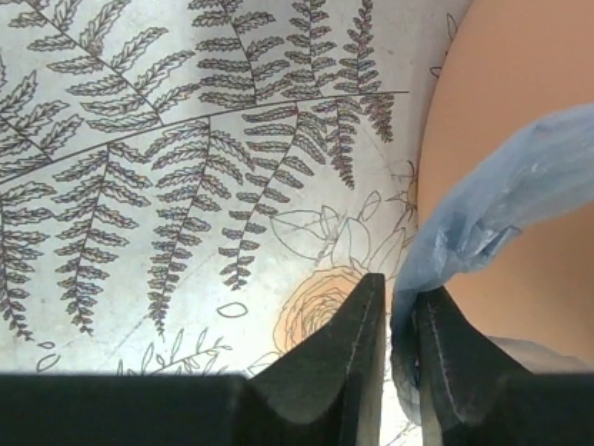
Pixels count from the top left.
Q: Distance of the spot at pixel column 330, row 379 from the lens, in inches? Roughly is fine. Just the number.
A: 3
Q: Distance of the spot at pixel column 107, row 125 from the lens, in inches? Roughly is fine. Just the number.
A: 6
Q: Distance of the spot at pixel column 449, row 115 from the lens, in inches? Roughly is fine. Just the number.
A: 7
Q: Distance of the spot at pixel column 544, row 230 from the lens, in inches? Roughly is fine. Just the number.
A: 5
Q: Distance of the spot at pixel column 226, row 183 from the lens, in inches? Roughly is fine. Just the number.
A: 6
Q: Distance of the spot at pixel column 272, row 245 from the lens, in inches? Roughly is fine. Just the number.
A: 7
